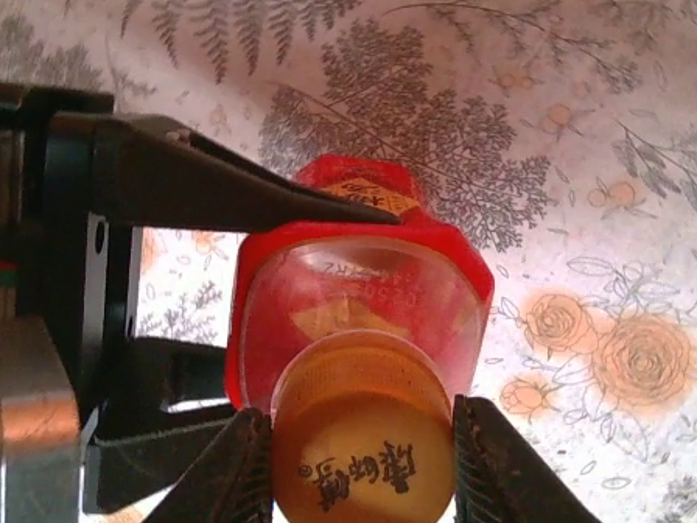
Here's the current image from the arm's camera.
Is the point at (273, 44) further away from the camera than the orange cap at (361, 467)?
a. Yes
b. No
a
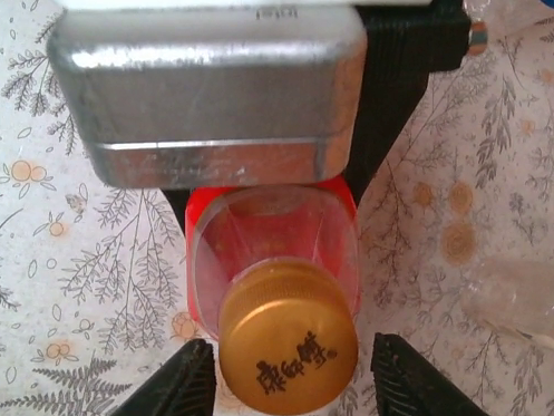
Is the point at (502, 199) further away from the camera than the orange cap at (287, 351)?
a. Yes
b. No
a
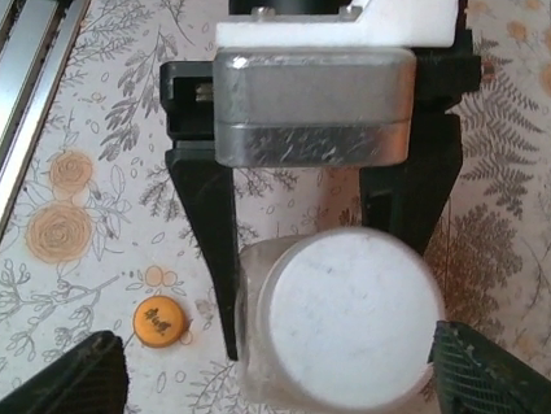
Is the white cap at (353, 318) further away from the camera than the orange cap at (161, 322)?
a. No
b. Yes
a
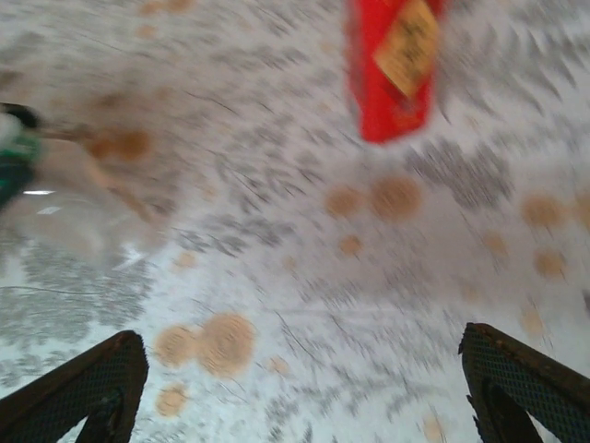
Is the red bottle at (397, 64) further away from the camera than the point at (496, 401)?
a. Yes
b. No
a
